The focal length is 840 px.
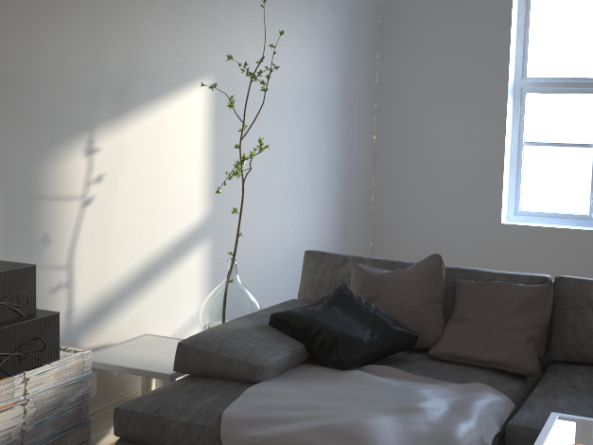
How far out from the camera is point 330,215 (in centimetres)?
530

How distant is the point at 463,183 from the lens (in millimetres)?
5638

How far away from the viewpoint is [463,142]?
561cm

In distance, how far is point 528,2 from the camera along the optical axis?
5.56m

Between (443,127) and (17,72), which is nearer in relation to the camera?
(17,72)

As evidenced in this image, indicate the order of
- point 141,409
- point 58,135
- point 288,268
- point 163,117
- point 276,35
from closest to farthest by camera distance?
point 141,409
point 58,135
point 163,117
point 276,35
point 288,268

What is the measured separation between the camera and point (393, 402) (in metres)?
2.55

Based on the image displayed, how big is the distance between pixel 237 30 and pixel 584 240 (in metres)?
2.68

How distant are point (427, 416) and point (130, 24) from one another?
1.95 meters

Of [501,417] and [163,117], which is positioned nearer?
[501,417]

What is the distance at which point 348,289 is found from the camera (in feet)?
10.7

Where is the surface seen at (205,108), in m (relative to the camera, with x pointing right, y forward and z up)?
(-0.42, 3.92, 0.53)

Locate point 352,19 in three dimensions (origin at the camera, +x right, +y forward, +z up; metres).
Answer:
(0.36, 5.39, 1.31)

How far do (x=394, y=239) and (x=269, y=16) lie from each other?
2.09 m

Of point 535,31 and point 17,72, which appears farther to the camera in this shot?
point 535,31

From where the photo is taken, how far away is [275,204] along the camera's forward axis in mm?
4619

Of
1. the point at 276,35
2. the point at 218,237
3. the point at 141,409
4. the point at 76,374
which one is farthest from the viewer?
the point at 276,35

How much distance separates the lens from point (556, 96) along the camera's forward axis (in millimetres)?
5559

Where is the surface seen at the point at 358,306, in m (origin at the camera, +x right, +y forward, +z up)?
(0.24, 3.15, -0.31)

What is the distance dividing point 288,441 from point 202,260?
1.78 metres

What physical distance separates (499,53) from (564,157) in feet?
2.72

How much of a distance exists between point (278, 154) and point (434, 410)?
7.72ft

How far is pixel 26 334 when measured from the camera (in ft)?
8.65
